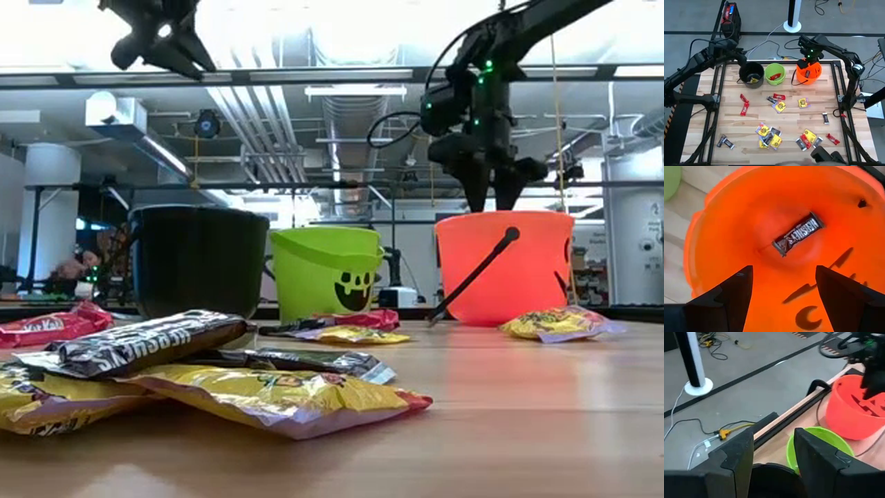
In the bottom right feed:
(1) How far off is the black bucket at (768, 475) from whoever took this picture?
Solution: roughly 0.323 m
